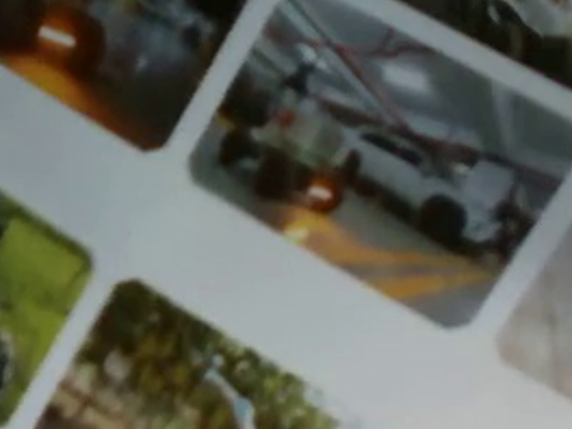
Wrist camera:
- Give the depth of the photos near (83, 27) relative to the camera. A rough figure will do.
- About 17 cm from the camera.
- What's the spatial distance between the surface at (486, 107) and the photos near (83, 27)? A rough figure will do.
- They're about 5 cm apart.
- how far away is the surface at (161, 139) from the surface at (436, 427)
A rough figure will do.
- Looks like 5 cm.
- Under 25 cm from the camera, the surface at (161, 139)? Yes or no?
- yes
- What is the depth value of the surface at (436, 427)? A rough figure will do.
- Around 16 cm.
